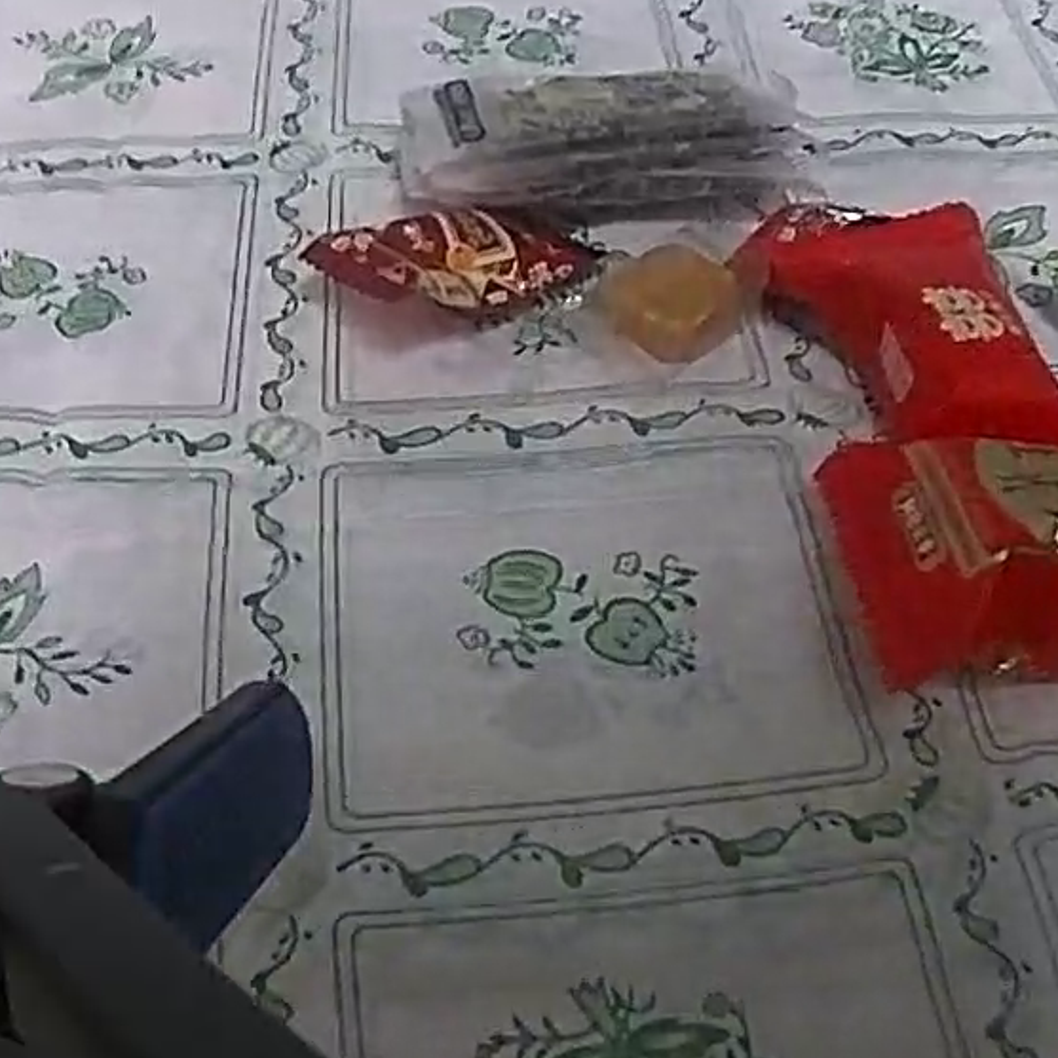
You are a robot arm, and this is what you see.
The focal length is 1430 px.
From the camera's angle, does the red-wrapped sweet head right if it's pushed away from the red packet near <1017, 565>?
no
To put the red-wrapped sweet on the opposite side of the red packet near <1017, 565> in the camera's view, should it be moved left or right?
right
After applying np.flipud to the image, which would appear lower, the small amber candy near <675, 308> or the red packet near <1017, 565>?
the small amber candy
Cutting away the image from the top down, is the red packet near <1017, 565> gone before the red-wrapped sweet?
no
